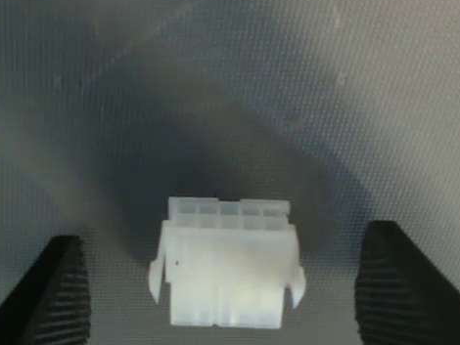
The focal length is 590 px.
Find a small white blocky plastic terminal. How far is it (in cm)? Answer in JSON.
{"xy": [228, 254], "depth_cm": 10.9}
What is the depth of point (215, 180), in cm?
11.2
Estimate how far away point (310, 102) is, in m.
0.10
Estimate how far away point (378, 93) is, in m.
0.10
